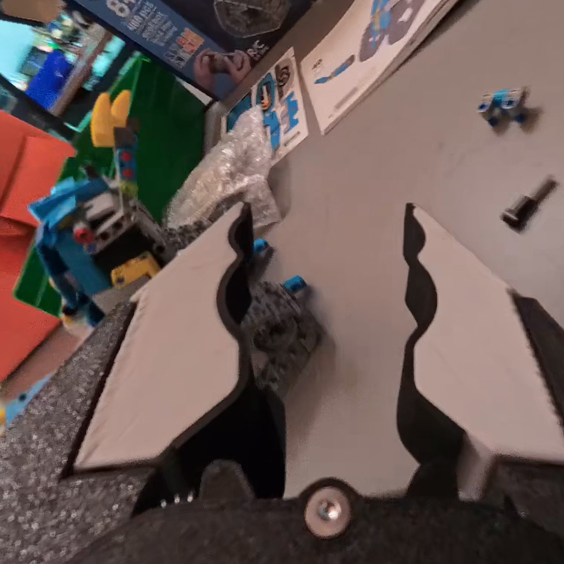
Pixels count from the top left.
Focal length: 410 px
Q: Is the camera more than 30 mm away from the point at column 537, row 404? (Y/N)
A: Y.
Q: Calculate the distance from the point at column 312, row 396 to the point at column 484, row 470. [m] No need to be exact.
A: 0.20 m.
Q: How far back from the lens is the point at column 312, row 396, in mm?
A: 258 mm.
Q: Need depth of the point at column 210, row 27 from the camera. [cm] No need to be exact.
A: 47 cm.
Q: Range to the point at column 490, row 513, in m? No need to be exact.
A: 0.05 m.
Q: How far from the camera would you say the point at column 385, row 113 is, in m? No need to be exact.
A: 0.29 m.
